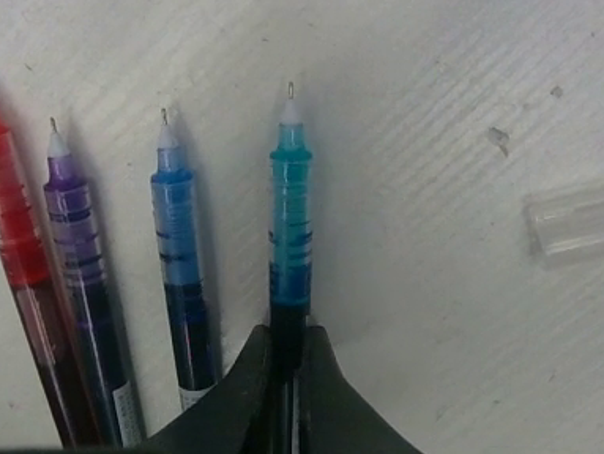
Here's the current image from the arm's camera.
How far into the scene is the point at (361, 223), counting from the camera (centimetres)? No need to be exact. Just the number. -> 14
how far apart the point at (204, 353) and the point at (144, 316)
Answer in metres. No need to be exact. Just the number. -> 0.02
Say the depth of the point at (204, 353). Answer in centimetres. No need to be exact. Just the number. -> 15
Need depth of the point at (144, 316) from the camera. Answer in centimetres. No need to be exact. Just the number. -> 15
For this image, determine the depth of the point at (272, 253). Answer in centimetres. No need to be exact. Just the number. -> 14
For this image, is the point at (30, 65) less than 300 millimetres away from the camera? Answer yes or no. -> Yes
